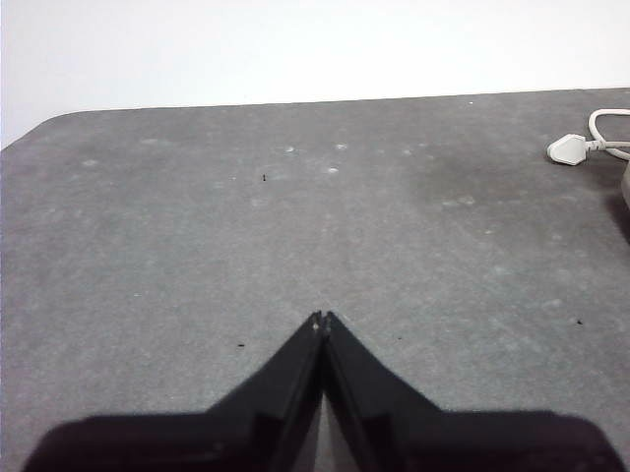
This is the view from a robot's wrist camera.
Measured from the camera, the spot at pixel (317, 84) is 70.8 cm away.
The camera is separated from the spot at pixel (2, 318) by 30.2 cm.
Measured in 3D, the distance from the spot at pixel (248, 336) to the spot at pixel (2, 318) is 17.0 cm.
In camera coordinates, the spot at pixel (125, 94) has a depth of 69.4 cm.
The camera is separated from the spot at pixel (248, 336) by 28.3 cm.
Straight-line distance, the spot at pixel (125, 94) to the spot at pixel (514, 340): 65.8 cm.
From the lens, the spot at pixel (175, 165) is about 51.1 cm away.
